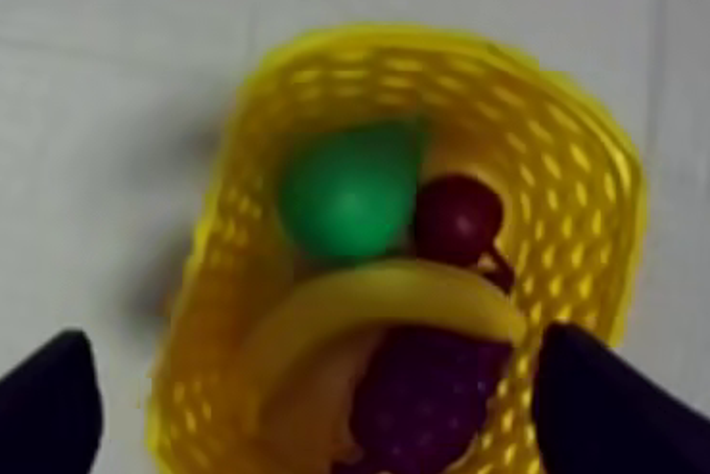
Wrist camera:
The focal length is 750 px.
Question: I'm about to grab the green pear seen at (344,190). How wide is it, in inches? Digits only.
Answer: 2.4

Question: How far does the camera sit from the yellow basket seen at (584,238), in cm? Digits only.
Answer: 33.7

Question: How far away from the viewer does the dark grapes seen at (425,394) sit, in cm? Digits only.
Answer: 32.6

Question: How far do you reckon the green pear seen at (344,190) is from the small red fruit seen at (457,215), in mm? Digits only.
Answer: 55

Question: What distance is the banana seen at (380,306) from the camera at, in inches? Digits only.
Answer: 13.0

